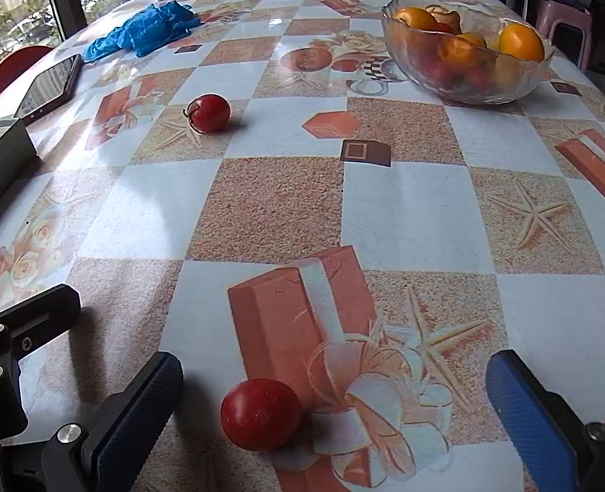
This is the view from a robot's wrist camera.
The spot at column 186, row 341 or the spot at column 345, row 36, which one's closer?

spot at column 186, row 341

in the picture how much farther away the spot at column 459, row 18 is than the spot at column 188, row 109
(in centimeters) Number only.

3.4

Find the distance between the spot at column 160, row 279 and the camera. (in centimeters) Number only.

14.0

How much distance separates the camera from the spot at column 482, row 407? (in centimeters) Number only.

9.8

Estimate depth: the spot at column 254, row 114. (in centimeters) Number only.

21.3

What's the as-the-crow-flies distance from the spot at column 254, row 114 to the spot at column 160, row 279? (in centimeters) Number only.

12.3

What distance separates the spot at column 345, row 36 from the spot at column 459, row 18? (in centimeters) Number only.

11.1

